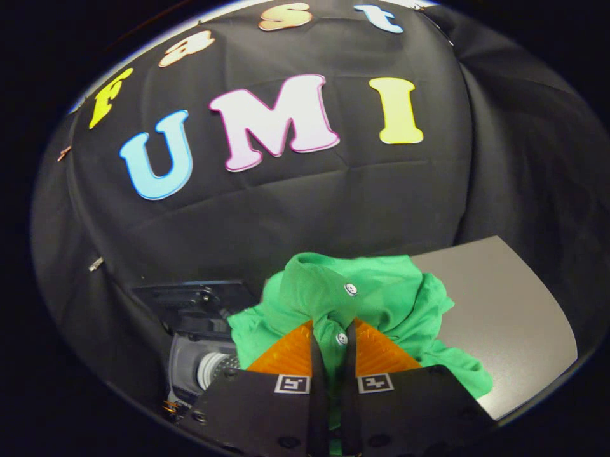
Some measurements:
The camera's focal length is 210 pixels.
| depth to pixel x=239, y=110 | 50.4 cm |
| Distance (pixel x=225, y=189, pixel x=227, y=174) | 5.5 cm |
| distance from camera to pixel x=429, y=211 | 69.2 cm |
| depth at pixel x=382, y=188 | 64.7 cm |
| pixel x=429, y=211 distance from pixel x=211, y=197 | 78.2 cm |
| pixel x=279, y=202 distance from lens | 65.4 cm |
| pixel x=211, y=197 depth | 62.5 cm |
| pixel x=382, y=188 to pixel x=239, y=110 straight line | 54.4 cm |
